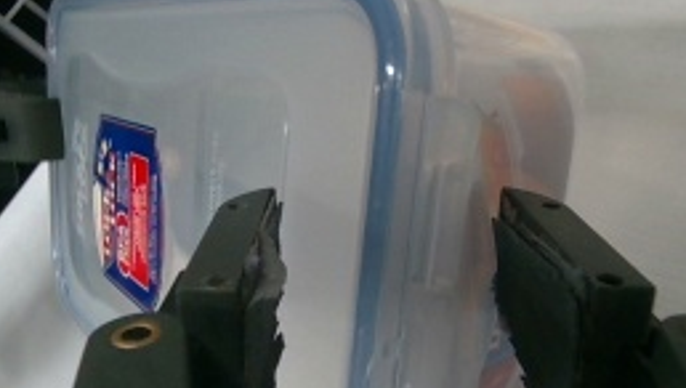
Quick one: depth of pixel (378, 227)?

82 millimeters

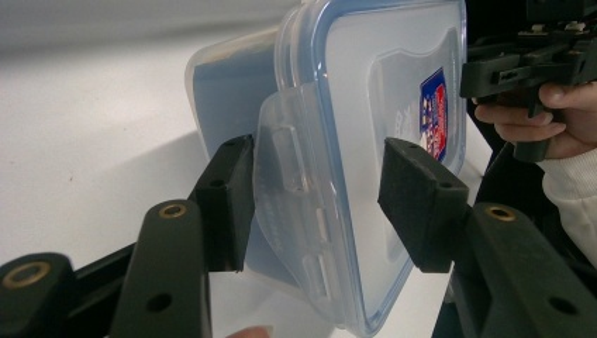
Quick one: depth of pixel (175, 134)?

161 millimeters

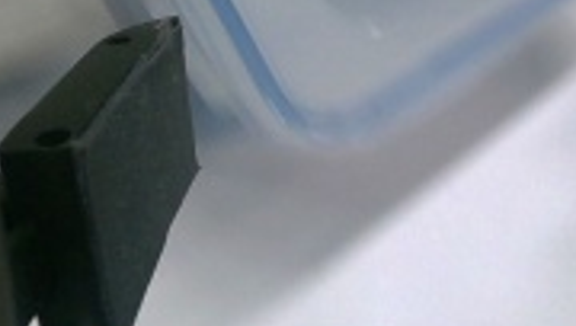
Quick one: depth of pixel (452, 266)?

219 millimeters

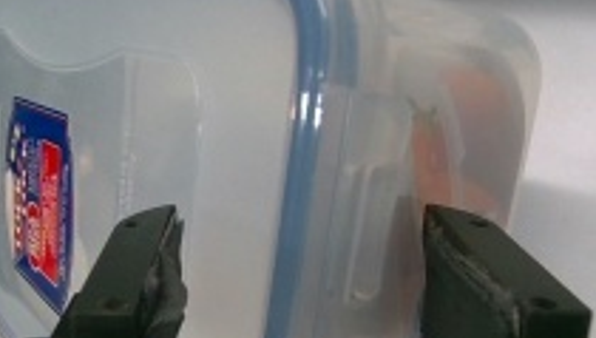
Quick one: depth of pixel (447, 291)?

88 millimeters

